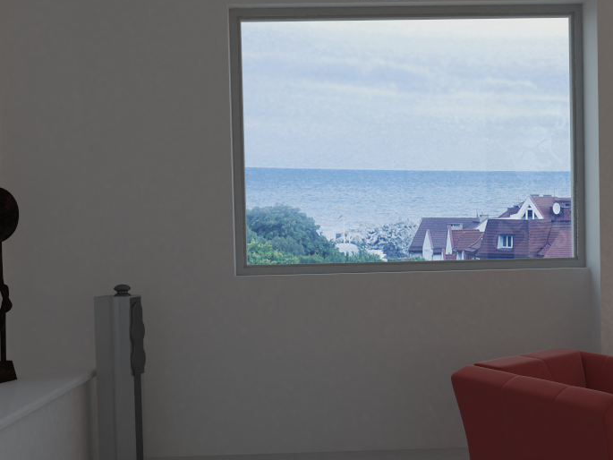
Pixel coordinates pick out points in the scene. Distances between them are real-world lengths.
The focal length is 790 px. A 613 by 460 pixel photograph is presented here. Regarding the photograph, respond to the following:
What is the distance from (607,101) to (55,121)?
11.9ft

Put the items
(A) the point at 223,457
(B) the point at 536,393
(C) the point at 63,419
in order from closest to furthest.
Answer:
(B) the point at 536,393
(C) the point at 63,419
(A) the point at 223,457

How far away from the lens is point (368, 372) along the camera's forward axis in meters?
5.30

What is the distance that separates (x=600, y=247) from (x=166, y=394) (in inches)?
119

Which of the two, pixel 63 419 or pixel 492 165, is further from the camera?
pixel 492 165

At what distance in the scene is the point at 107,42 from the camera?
538cm

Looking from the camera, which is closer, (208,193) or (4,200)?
(4,200)

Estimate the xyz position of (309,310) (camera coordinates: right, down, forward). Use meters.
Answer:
(0.02, 0.54, 5.32)

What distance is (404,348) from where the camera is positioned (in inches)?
208

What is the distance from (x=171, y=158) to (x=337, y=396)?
194cm

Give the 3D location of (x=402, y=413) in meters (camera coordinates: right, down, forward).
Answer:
(0.65, 1.24, 5.29)

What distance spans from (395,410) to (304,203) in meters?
1.53

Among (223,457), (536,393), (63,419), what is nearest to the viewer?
(536,393)

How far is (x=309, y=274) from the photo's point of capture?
5.37m

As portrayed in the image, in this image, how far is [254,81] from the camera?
5.48 metres

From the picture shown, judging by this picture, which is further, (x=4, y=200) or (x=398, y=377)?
(x=398, y=377)

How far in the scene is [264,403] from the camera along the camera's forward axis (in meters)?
5.32

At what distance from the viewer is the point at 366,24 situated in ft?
17.9

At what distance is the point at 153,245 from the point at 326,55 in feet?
5.68

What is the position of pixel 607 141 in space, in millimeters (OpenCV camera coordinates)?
(1952, -574, 5072)

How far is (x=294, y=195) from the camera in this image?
5459 millimetres

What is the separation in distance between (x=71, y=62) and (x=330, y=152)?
1802 mm

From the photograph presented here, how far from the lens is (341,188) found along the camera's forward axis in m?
5.45
